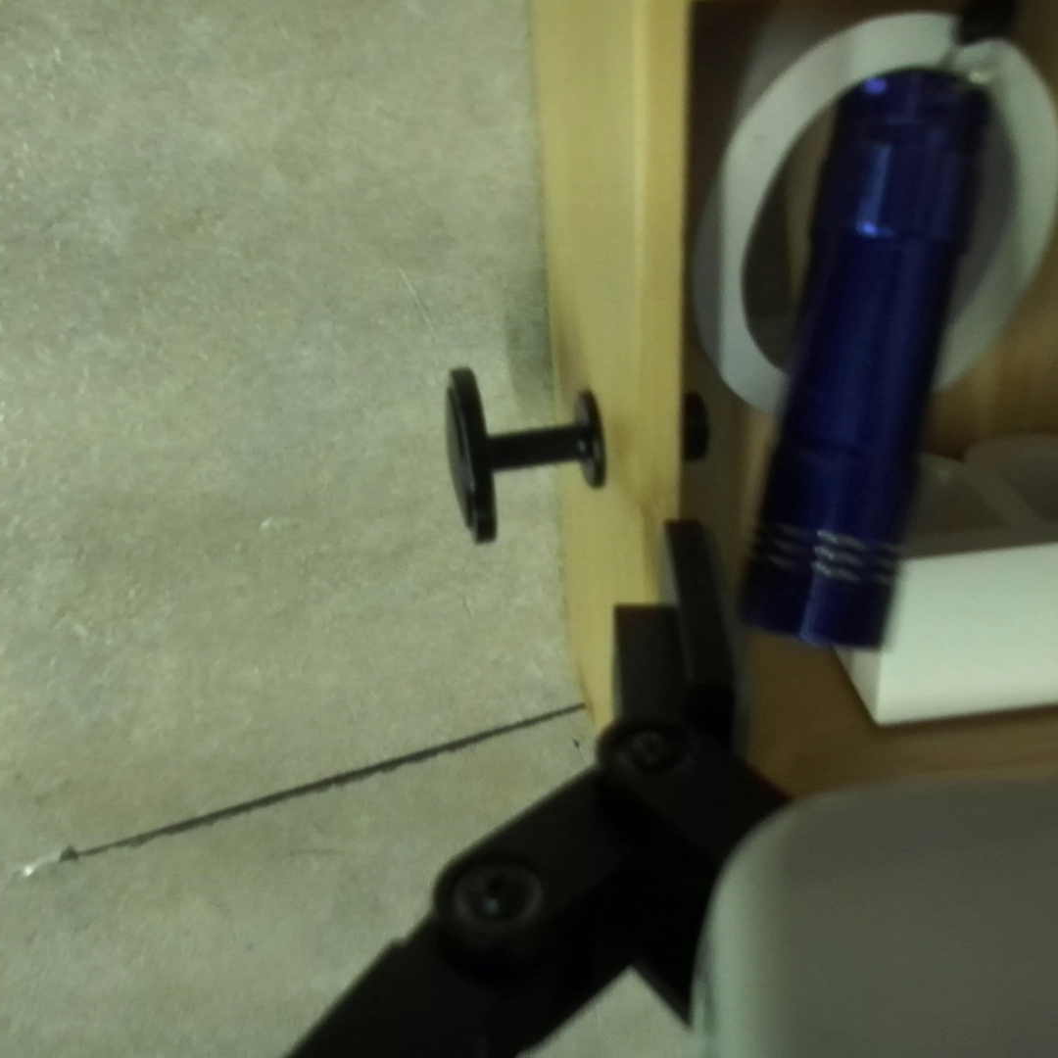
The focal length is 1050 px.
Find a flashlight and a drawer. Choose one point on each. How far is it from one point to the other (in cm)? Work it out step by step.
Flashlight: pixel (876, 354), depth ≈ 15.6 cm
Drawer: pixel (617, 216), depth ≈ 14.2 cm
Difference in the image plane ≈ 4.3 cm
Depth difference = 15.6 - 14.2 = 1.4 cm
Straight-line distance = sqrt(difference in the image plane^2 + depth difference^2) = sqrt(4.3^2 + 1.4^2) = 4.5 cm
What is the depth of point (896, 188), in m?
0.154
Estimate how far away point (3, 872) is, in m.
0.243
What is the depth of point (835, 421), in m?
0.158
